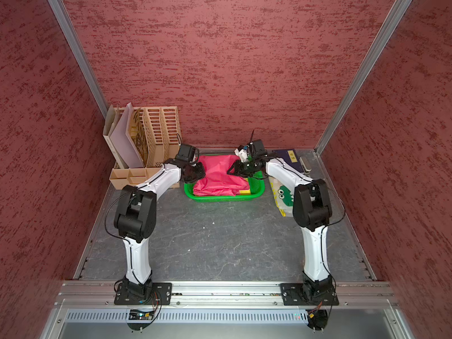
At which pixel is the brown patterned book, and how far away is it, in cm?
(137, 132), 102.7 cm
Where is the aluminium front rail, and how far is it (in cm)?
(378, 295), 76.9 cm
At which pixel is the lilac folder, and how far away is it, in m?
(119, 138), 0.947 m
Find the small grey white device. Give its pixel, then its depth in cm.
(304, 160), 113.3 cm
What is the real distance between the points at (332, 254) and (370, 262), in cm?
17.3
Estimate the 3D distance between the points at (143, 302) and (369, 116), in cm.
115.6
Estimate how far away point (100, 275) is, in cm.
79.6
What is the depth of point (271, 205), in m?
0.997
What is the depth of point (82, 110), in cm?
88.8
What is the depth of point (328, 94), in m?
0.995
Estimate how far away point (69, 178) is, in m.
0.801
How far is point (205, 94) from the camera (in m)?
0.989
